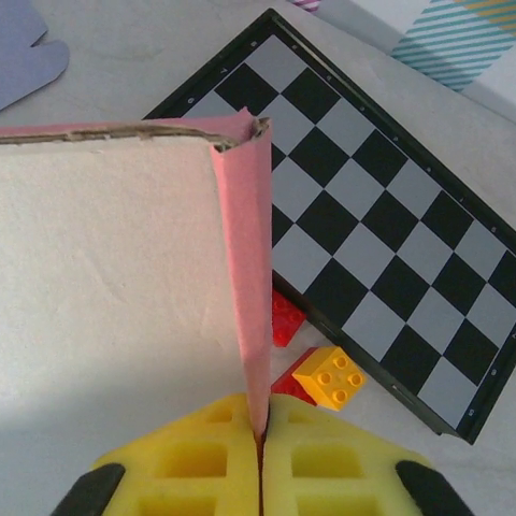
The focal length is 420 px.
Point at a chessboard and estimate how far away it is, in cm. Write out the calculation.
Pixel: (397, 259)
Endpoints: (195, 74), (512, 368)
Size in pixels = √((512 − 195)² + (368 − 74)²) = 432 px
True size ≈ 35.5 cm
Depth = focal length × true size / size in pixels = 420 × 35.5 / 432 = 34.5 cm
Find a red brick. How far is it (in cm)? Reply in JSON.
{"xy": [286, 318], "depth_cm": 33.3}
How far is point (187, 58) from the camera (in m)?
0.383
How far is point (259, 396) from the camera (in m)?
0.080
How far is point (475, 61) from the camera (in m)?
0.413
